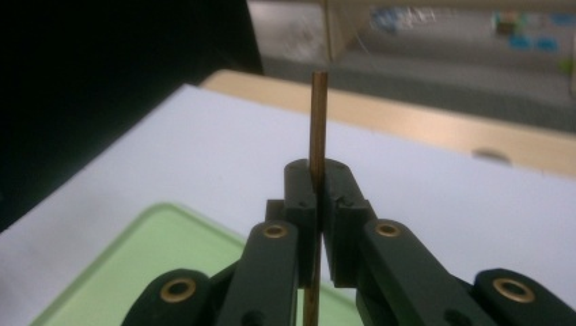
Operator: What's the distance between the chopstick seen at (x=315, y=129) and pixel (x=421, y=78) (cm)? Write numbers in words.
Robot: One hundred sixty-one centimetres.
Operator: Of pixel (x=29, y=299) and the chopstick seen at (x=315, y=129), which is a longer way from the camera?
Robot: Pixel (x=29, y=299).
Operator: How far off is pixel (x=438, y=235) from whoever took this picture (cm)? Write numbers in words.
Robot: Thirty centimetres.
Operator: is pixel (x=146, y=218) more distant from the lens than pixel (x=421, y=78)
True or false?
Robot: False.
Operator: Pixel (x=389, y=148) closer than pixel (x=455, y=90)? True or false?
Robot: True.
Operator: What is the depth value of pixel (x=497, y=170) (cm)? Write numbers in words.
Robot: Thirty-four centimetres.
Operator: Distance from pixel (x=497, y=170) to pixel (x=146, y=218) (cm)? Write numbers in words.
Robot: Forty-four centimetres.
